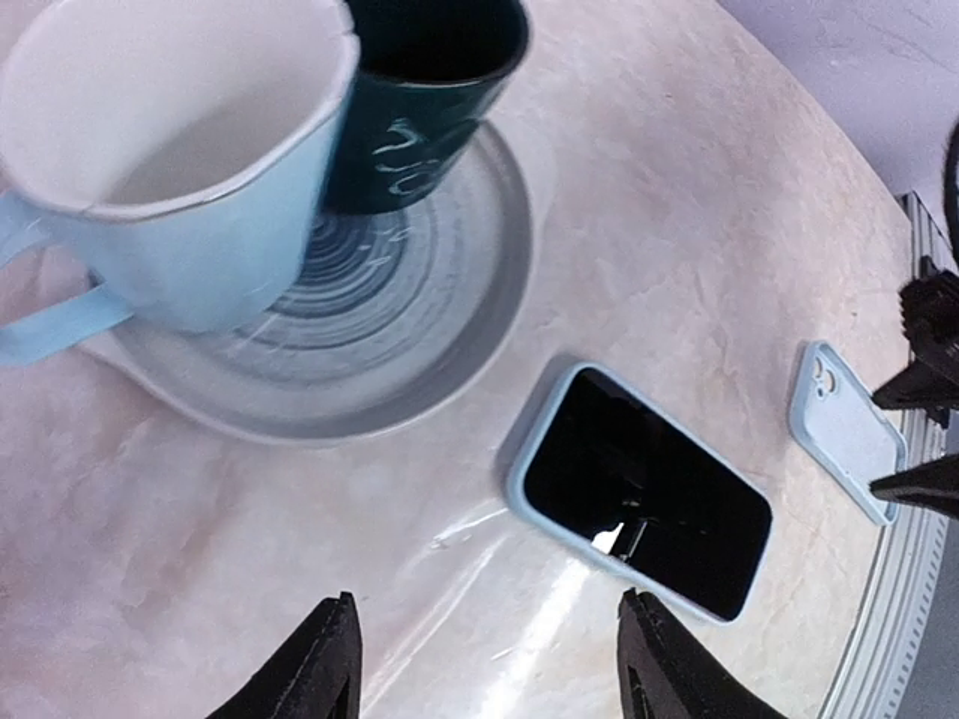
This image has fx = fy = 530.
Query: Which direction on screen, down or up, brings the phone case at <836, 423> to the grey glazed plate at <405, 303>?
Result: up
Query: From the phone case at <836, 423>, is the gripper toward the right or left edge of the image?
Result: left
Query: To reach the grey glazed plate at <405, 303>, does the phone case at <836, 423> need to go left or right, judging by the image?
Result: left
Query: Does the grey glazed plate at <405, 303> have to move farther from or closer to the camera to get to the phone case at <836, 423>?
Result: farther
